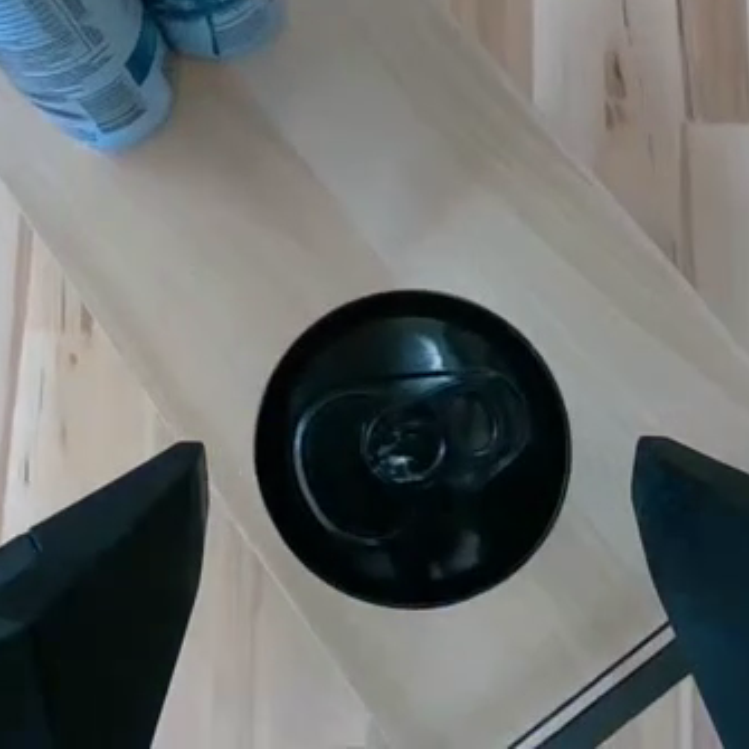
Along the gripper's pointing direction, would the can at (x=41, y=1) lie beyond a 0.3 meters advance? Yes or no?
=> no
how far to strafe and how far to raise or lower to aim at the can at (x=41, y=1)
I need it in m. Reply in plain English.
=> The gripper is lined up with the can at (x=41, y=1) once it moves 0.098 meters to the left and 0.079 meters up.
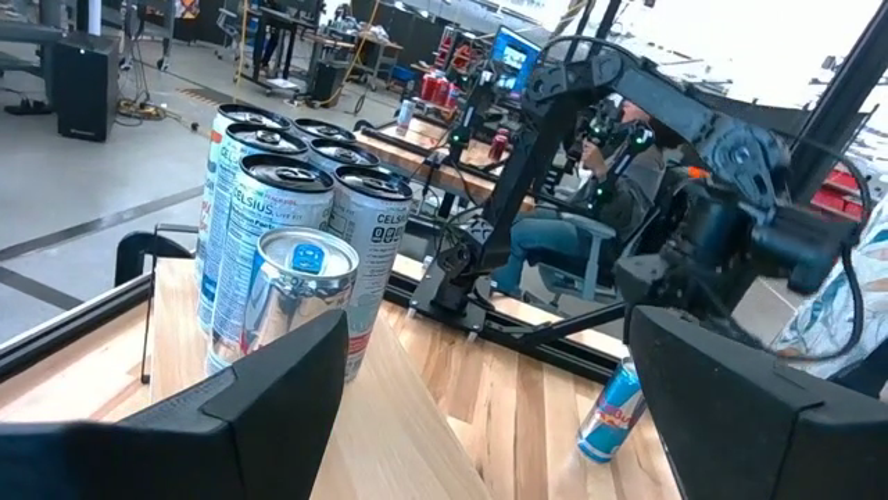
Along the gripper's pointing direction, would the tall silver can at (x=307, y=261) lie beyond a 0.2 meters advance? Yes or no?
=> no
